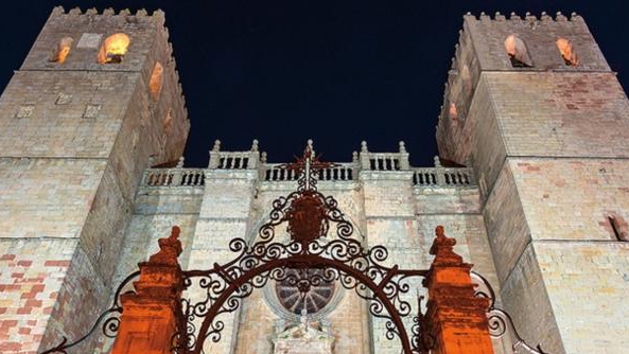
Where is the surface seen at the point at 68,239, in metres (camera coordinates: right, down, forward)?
(-5.62, 1.43, 11.51)

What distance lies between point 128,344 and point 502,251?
10.9m

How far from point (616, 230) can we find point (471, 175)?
17.7 ft

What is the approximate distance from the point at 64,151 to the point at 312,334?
8.14 metres

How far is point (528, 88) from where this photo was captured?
617 inches

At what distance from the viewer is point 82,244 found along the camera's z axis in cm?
1173

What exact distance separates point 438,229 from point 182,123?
17.7 meters

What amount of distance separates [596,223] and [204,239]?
967 cm

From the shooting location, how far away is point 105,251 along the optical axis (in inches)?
524

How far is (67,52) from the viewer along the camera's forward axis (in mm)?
17241

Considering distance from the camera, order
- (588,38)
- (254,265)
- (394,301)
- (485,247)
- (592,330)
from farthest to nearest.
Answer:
1. (588,38)
2. (485,247)
3. (394,301)
4. (592,330)
5. (254,265)

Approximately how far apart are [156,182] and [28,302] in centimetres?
672

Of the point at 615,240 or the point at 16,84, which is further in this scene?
the point at 16,84

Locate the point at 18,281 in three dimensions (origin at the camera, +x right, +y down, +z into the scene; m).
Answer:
(-6.28, 2.22, 10.61)

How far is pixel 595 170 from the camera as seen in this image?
43.4 ft

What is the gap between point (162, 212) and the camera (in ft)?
50.6

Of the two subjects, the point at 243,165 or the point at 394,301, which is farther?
the point at 243,165

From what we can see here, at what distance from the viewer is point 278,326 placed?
12.7m

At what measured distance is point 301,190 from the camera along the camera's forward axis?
6919 millimetres

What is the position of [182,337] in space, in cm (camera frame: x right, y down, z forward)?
(-146, 179, 554)

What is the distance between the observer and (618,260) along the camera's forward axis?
1117 centimetres

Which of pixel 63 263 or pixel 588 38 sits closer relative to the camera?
pixel 63 263

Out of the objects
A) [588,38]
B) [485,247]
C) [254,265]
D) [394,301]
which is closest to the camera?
[254,265]
